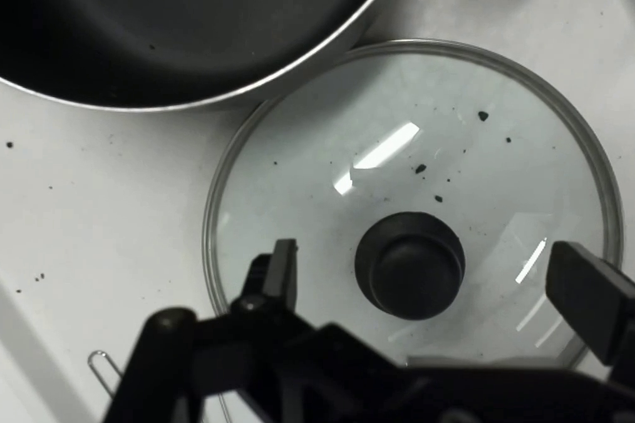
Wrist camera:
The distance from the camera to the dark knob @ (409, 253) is 272 mm.
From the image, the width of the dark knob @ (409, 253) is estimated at 66 mm.
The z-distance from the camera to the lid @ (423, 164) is 286 mm.
